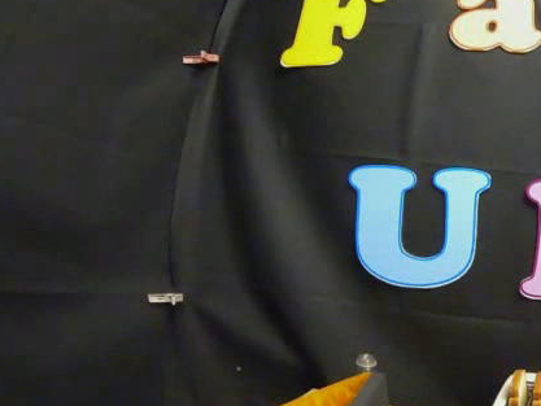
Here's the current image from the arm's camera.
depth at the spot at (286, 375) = 42.4 inches
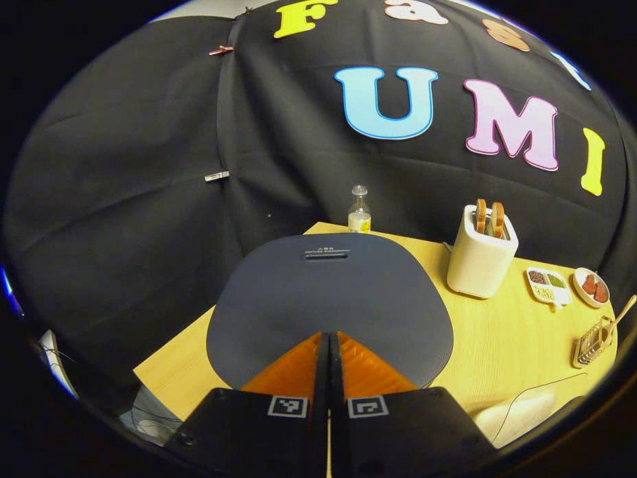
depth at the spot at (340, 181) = 29.3 inches
